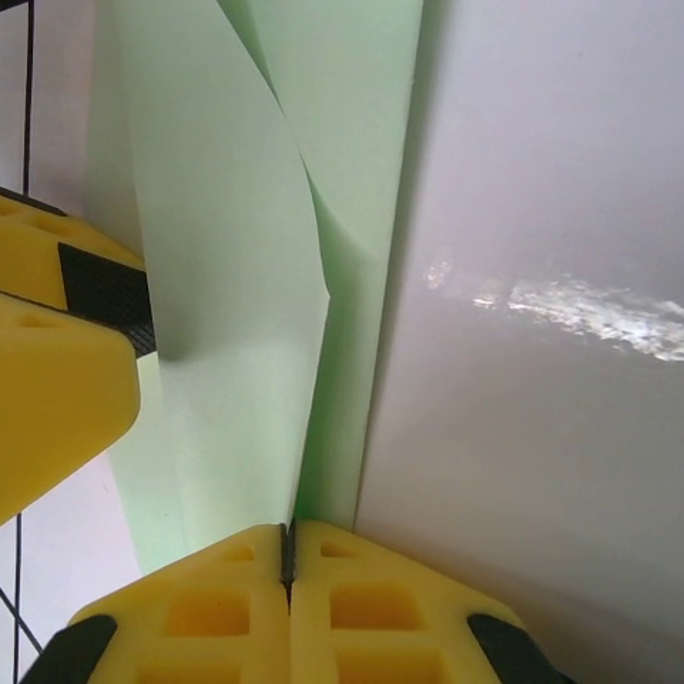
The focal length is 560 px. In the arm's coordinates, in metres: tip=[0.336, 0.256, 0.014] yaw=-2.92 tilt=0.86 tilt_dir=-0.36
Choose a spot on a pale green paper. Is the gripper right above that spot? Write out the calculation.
Pale green paper: at (223, 191)
Where the gripper would land: (308, 547)
Offset right in the image: about -0.012 m
Offset up in the image: about 0.061 m
Image right, in the arm's axes = (cos(yaw), sin(yaw)) = (cos(-2.92), sin(-2.92)) = (-0.976, -0.220)
Image up, in the arm's axes = (-sin(yaw), cos(yaw)) = (0.220, -0.976)
Move = offset right * image right + offset up * image up = -0.012 * (-0.976, -0.220) + 0.061 * (0.220, -0.976) = (0.025, -0.057) m
Goal = tip + move = (0.336, 0.256) + (0.025, -0.057) = (0.361, 0.199) m
Length of the move = sqrt(0.025^2 + (-0.057)^2) = 0.062 m
Lined up (within 0.02 m)? 0.062 >= 0.02, so no
